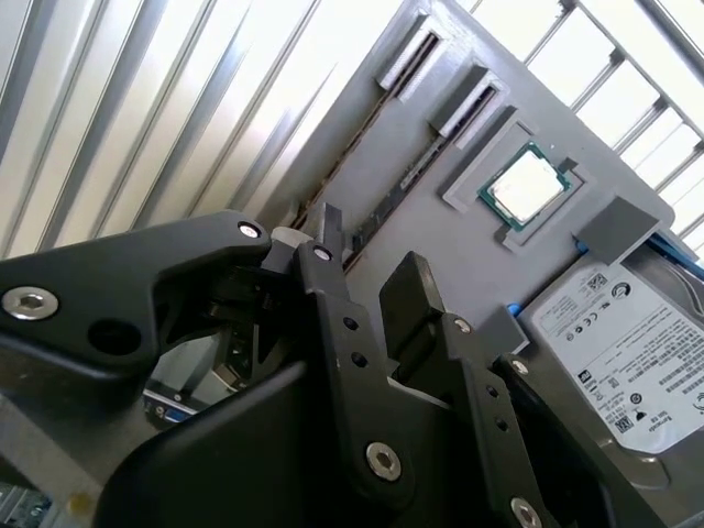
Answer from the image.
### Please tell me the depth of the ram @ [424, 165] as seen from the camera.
Roughly 21.8 centimeters from the viewpoint.

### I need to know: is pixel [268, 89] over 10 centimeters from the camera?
Yes

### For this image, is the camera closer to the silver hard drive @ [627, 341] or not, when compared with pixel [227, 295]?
No

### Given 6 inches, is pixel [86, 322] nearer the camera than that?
Yes

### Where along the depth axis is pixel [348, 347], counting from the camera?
Its depth is about 8.1 centimeters.

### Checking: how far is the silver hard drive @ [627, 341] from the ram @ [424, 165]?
Estimated: 13.2 centimeters.

